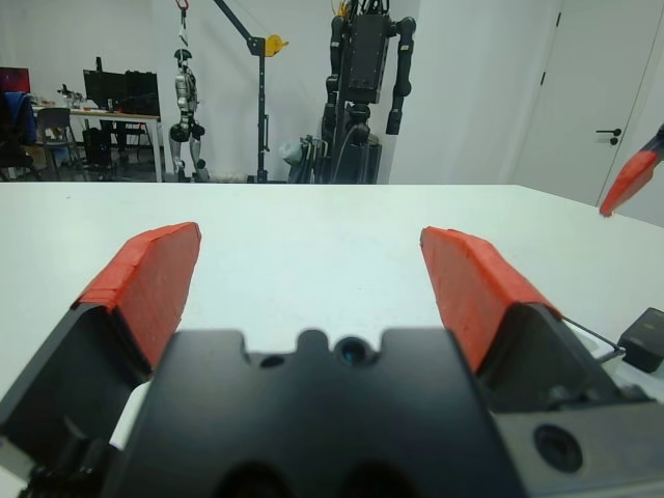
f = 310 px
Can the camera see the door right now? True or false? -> true
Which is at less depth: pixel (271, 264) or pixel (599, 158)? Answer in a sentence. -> Pixel (271, 264) is nearer the lens.
